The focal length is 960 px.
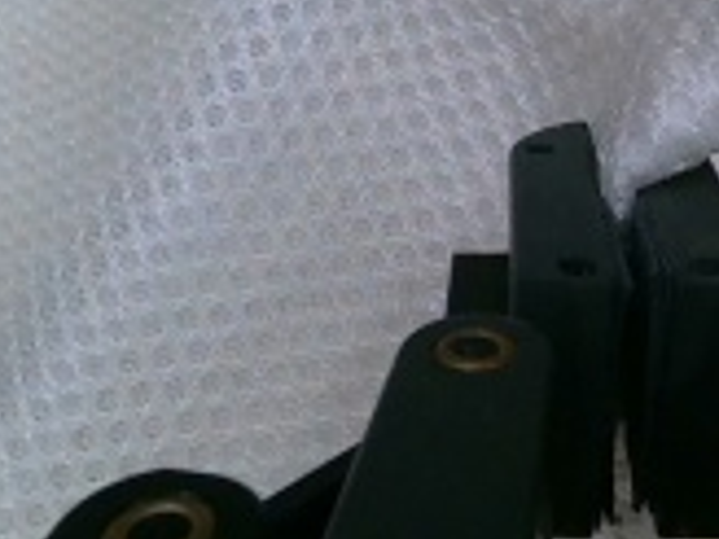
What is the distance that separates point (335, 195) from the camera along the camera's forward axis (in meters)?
0.117

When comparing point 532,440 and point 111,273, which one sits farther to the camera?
point 111,273

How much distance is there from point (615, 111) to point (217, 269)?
1.98 inches

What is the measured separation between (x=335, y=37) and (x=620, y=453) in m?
0.061

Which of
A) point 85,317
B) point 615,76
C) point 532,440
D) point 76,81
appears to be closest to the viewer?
point 532,440

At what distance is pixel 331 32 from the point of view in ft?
0.396

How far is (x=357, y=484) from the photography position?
64mm

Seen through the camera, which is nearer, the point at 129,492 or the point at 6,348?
the point at 129,492

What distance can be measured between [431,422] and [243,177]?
0.060m

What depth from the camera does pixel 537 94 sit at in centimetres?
11.5

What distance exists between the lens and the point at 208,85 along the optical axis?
0.132m

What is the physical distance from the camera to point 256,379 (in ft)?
0.385

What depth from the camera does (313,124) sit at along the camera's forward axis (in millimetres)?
116

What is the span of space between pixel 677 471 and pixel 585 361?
1.3 centimetres

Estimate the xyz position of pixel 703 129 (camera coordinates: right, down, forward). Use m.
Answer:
(0.036, -0.015, 0.095)

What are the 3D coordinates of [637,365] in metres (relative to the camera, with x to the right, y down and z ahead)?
(0.025, 0.009, 0.085)

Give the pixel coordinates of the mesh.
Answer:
[155, 76]

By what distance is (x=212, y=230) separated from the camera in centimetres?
12.4
